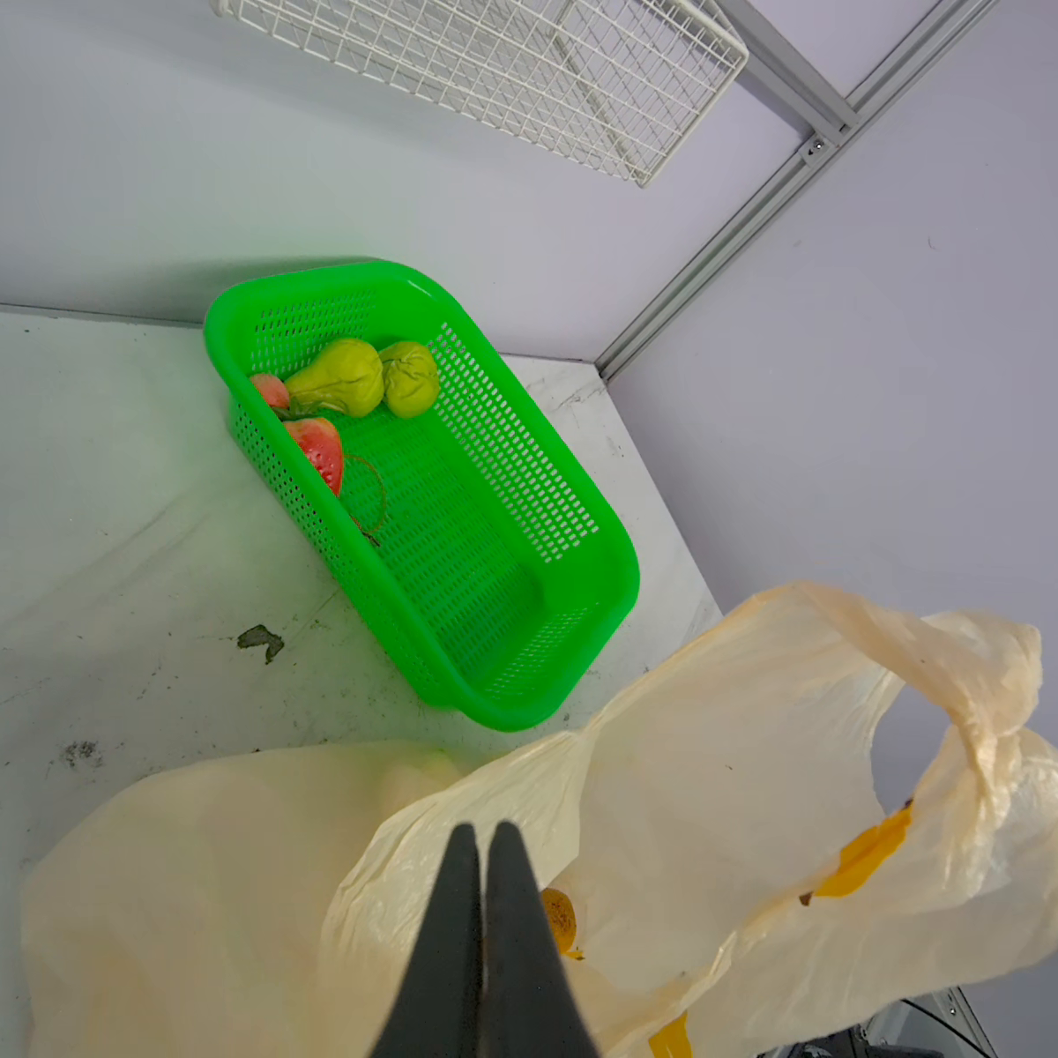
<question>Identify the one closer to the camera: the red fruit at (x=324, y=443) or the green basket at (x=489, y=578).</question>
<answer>Of the red fruit at (x=324, y=443) and the green basket at (x=489, y=578), nearest the camera position is the red fruit.</answer>
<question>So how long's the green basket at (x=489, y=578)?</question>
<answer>The real-world length of the green basket at (x=489, y=578) comes to approximately 0.375 metres.</answer>
